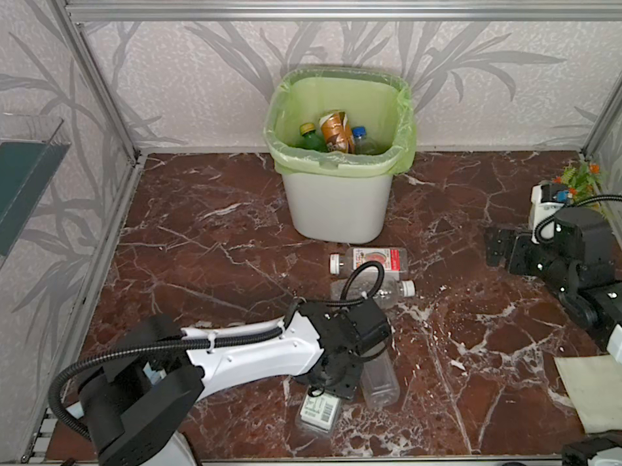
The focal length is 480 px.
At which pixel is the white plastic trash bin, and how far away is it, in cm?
(327, 209), 98.2 cm
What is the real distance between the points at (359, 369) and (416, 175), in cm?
55.6
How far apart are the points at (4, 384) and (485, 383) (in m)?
0.832
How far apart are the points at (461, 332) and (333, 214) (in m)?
0.342
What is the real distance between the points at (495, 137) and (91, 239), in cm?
103.0
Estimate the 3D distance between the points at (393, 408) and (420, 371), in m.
0.084
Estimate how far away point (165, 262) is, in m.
1.030
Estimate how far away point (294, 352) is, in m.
0.563
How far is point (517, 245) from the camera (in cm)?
72.6
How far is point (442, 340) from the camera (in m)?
0.919
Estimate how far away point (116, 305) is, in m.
0.968
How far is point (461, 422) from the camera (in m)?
0.823
